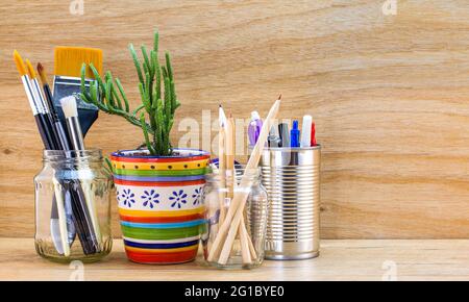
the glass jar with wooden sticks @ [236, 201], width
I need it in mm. 56 mm
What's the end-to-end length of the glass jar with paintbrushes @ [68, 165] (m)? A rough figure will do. 0.20 m
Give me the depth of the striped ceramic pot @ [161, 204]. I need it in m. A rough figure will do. 1.03 m
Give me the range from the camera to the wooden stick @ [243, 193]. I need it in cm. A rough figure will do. 102 cm
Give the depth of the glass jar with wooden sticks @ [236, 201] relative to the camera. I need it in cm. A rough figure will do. 102 cm
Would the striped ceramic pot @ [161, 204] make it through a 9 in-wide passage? yes
